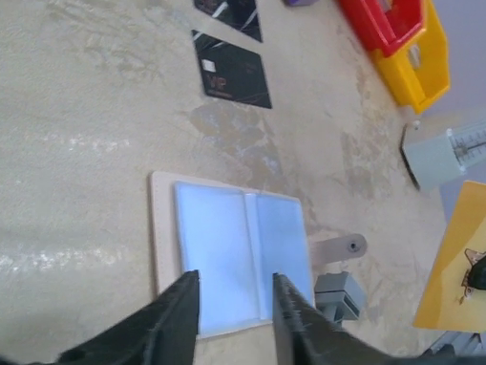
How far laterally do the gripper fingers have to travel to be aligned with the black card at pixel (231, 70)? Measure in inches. left by 0.4 in
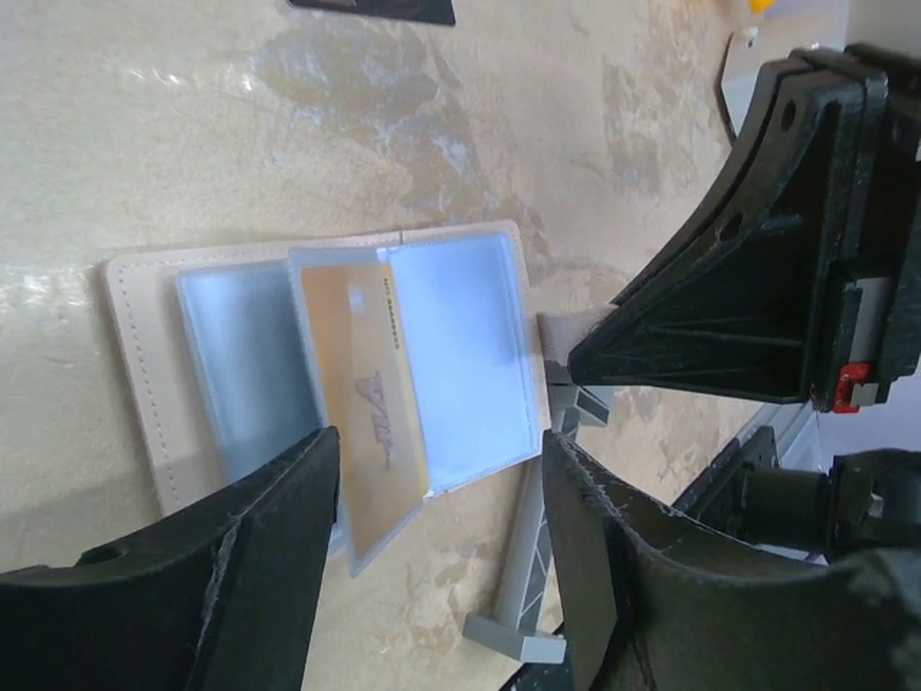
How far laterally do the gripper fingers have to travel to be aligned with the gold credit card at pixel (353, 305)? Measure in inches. left by 1.1 in
